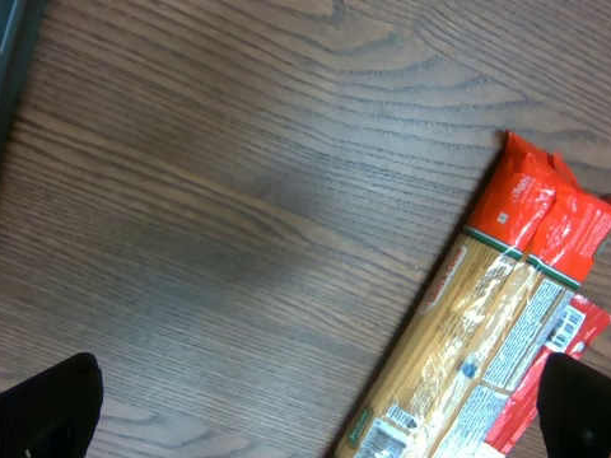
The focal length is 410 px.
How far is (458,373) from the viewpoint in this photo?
0.256 metres

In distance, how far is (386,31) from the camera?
247mm

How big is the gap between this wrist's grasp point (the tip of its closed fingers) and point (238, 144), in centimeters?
18.3

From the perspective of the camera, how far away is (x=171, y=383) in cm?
27.8

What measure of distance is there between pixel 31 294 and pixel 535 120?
34.0 centimetres

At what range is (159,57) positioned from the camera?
23.9cm

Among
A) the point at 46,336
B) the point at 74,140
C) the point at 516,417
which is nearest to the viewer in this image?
the point at 74,140

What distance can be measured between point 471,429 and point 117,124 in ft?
0.956

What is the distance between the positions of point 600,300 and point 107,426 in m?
0.359

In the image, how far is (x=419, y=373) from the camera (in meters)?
0.260

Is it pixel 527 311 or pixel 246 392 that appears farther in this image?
pixel 246 392

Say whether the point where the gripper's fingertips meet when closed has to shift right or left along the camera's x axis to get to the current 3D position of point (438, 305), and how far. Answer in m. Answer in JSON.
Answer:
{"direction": "right", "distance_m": 0.083}

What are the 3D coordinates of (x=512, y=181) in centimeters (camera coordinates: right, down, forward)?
(12.5, -2.9, 24.5)

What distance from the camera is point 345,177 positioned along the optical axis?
0.858ft

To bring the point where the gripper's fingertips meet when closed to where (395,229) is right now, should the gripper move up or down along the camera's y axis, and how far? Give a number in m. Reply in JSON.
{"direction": "up", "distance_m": 0.034}

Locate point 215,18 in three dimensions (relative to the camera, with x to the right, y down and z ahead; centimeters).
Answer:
(-5.1, -12.1, 23.7)

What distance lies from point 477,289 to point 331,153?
12.3 cm

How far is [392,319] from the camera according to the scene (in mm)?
282

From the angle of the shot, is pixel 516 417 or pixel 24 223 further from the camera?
pixel 516 417

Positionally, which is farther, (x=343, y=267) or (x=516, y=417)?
(x=516, y=417)

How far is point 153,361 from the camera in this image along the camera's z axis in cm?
27.4

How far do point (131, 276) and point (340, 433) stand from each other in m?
0.182

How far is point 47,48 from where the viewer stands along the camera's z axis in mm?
233

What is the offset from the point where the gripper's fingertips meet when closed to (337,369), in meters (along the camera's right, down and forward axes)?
(0.022, 0.064, 0.191)

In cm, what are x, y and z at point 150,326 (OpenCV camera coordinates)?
(-10.0, 6.3, 26.9)

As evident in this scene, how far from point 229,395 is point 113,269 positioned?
11.4 cm

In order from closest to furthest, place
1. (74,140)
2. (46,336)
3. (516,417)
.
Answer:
(74,140) < (46,336) < (516,417)
